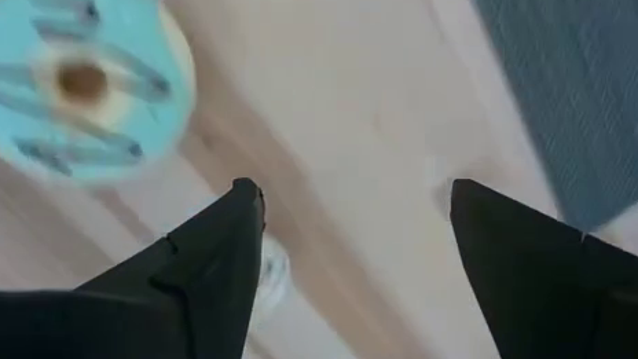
How far is the tiny blue donut at [74, 80] from the end of the gripper fingers?
A: 11 cm B: 7 cm C: 19 cm D: 33 cm
A

